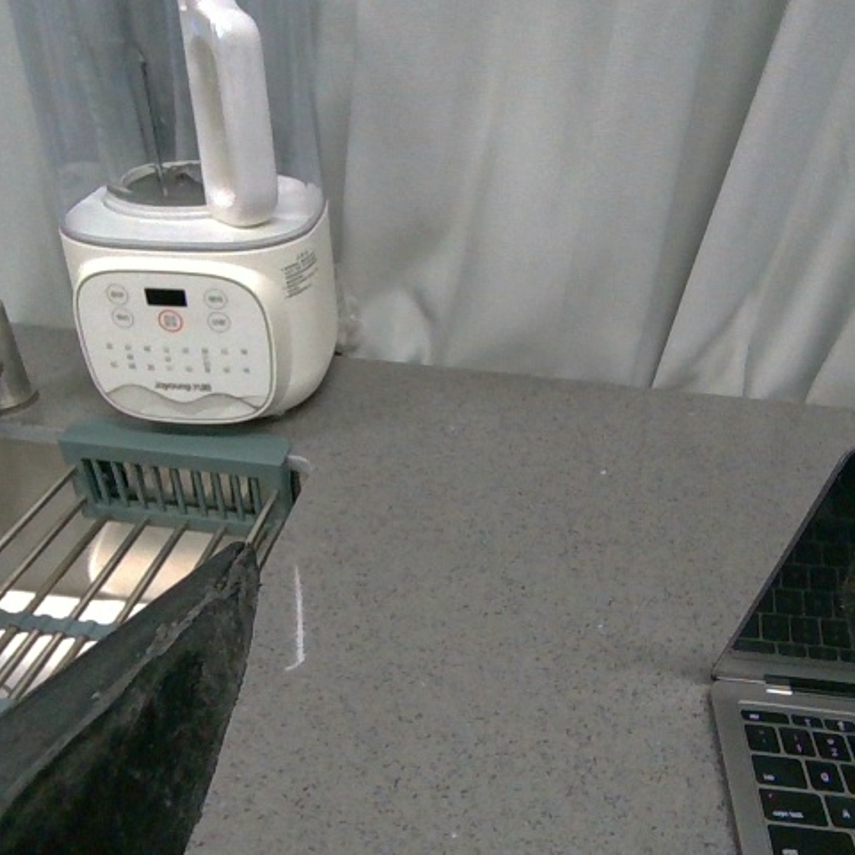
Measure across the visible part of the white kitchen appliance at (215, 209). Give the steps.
Physical size ≈ 20.7 cm
Edge pixels: (61, 236), (319, 192)
Size in pixels = √((319 - 61)² + (236 - 192)²) = 262 px
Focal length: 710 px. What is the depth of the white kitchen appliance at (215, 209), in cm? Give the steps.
Depth = focal length · physical size / size in pixels = 710 · 20.7 / 262 = 56.1 cm
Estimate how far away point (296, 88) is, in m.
0.619
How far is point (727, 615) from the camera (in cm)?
48.4
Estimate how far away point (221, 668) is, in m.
0.087
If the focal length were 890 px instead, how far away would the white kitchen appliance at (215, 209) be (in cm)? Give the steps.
Depth = focal length · physical size / size in pixels = 890 · 20.7 / 262 = 70.3 cm
